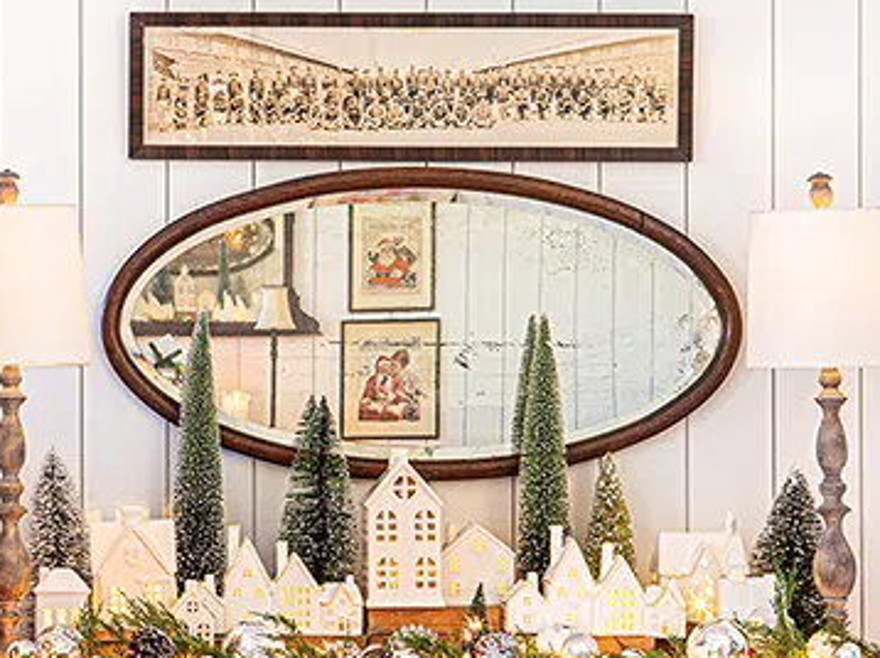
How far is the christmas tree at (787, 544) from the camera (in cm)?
432.8
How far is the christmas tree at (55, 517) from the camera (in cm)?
434.0
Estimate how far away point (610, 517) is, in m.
4.38
